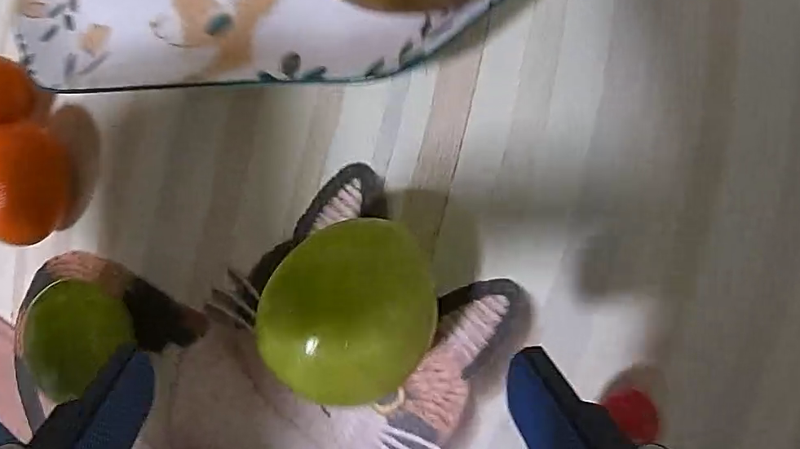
Query: Is the apple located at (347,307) skinnier than 3 cm?
Result: No.
Query: Looking at this image, is the apple placed to the right or the left of the floral plate located at (139,6)?
Result: Right.
Query: The floral plate located at (139,6) is staying where it is; to get the apple there, must it go farther from the camera or closer to it?
Result: Farther.
